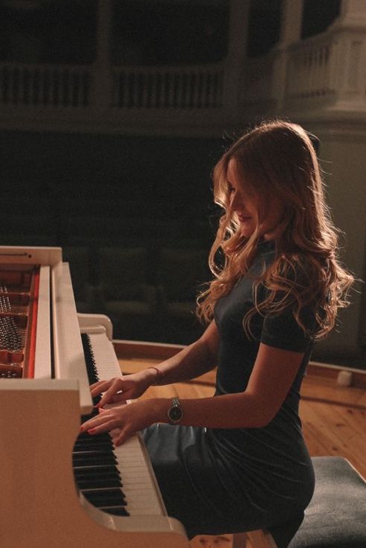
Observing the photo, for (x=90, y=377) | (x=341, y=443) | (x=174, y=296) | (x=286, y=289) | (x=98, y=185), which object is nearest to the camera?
(x=286, y=289)

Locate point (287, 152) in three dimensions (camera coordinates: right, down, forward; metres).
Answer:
(0.22, -0.25, 1.57)

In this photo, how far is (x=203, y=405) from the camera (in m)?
1.54

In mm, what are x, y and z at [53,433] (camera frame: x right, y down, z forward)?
(-203, 251, 1178)

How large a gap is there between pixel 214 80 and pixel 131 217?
192 centimetres

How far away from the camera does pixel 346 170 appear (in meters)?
6.59

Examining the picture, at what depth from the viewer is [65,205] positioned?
7.63 metres

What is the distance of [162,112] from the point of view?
25.1ft

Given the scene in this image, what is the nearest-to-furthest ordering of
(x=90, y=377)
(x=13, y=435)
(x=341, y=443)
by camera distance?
(x=13, y=435), (x=90, y=377), (x=341, y=443)

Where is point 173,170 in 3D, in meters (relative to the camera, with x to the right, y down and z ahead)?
(-0.10, -1.11, 8.08)

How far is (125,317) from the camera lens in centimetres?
645

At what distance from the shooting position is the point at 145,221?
24.0 ft

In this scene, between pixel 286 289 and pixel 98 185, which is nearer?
pixel 286 289

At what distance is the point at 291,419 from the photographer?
168cm

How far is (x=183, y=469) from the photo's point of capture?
5.40 feet

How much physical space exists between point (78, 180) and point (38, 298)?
19.1 ft

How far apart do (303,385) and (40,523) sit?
10.8ft

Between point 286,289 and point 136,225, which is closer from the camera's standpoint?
point 286,289

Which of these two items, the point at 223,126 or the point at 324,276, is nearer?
the point at 324,276

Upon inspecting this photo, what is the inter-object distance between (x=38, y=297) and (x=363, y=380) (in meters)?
2.84

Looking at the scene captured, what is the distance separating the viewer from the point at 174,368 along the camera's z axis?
193 cm

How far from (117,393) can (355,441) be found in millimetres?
2252

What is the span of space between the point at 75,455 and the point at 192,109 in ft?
22.0
